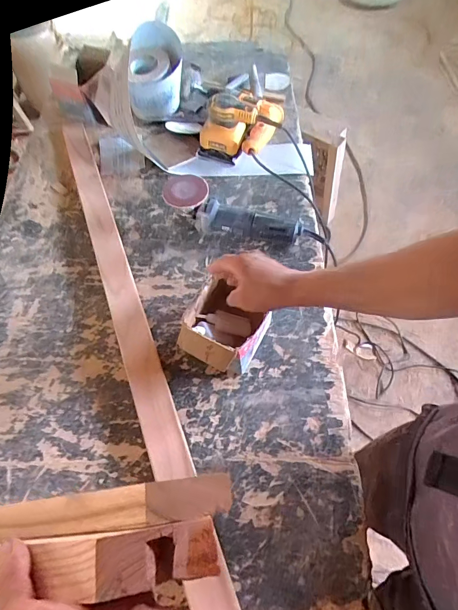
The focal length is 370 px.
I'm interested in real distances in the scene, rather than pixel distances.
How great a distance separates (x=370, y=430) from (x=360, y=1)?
2.220m

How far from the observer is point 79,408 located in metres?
0.628

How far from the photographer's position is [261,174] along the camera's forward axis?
33.61 inches

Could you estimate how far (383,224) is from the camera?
1.700 m

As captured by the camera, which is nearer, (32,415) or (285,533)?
(285,533)

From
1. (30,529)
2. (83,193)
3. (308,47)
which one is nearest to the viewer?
(30,529)

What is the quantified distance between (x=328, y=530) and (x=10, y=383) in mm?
575

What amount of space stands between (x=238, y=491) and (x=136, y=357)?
0.275 m

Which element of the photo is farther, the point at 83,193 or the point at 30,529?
the point at 83,193

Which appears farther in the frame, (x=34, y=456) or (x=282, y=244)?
(x=282, y=244)

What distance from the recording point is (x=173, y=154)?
35.90 inches

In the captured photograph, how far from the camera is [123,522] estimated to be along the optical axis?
0.286 meters

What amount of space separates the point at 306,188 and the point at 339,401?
0.488m

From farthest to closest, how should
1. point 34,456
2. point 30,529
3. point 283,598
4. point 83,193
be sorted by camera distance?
point 83,193
point 34,456
point 283,598
point 30,529

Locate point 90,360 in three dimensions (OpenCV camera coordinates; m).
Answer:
(-0.254, 0.101, 0.671)

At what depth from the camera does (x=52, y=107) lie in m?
1.012

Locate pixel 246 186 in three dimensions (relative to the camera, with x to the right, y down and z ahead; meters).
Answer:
(0.042, -0.280, 0.865)

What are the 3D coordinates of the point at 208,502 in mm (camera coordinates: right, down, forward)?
(-17, 158, 292)

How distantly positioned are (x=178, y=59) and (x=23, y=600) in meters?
1.076

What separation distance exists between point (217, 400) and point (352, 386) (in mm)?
882

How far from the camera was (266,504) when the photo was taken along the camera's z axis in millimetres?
541

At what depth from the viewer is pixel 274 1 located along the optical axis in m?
2.023

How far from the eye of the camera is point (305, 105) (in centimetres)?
192.9
